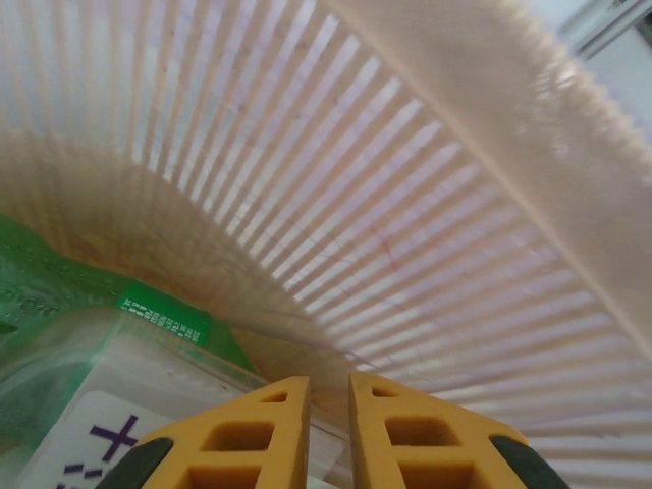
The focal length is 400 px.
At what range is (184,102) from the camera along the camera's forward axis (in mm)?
111

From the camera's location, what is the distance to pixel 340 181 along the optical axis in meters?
0.103

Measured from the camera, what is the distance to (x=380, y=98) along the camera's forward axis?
8.3 centimetres

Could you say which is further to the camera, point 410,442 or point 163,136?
point 163,136

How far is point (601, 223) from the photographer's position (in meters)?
0.069

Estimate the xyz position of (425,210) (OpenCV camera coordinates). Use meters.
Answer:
(0.024, -0.008, 0.091)

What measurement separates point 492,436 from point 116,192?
14.0cm

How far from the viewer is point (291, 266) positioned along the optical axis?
13.4 centimetres

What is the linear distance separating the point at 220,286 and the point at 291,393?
0.089m

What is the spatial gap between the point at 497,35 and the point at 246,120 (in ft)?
0.210

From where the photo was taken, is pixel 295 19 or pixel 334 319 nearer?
pixel 295 19

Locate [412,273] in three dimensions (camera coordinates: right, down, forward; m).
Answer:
(0.023, 0.007, 0.104)

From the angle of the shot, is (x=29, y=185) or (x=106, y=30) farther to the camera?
(x=29, y=185)

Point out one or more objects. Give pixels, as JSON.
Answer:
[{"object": "white-labelled bottle", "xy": [97, 433]}, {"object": "green bottle", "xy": [41, 295]}]

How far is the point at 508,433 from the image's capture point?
0.064m

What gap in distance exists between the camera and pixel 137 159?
13.3cm

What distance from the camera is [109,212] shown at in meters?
0.154

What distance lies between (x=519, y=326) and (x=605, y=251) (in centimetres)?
2.6
